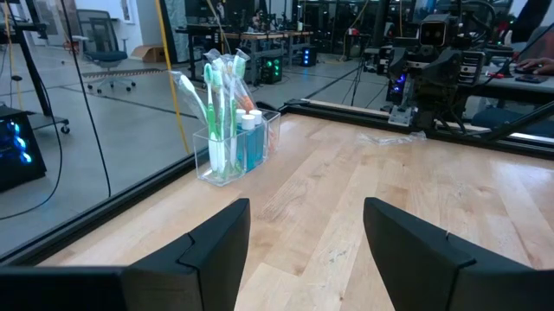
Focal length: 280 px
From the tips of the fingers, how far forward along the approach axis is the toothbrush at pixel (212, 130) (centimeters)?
Approx. 34.6 cm

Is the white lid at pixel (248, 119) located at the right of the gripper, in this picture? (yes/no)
No

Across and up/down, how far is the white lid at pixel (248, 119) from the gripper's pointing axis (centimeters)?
Left by 6.1 cm, down by 4.2 cm

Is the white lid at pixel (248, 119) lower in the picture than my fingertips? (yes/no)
No

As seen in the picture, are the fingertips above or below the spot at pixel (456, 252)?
Above

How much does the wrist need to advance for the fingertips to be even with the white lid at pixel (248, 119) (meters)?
Approx. 0.357 m

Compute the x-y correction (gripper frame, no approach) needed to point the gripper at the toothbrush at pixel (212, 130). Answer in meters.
Left by 0.120 m, down by 0.056 m

